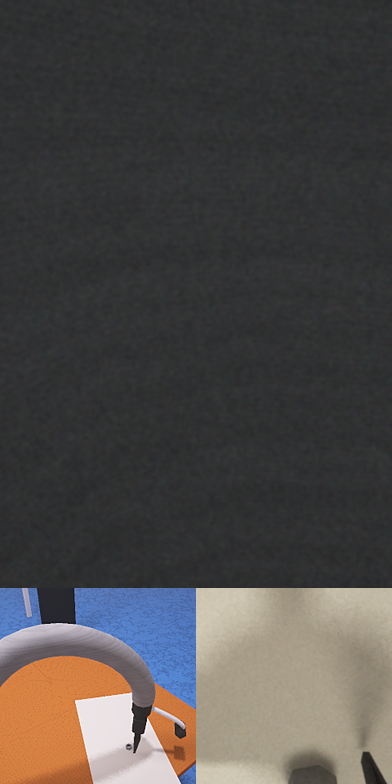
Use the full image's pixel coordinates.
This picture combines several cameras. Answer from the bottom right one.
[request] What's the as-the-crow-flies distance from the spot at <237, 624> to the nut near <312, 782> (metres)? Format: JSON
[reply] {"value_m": 0.073}
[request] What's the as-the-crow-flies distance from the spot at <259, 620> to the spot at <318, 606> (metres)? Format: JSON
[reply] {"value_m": 0.019}
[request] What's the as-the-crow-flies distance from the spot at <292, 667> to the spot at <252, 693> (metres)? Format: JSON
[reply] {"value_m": 0.018}
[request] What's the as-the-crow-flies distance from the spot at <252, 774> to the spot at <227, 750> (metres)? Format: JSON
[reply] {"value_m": 0.018}
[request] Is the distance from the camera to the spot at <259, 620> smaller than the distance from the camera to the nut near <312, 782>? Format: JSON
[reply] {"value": true}
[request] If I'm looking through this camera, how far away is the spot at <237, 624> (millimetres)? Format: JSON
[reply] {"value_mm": 116}
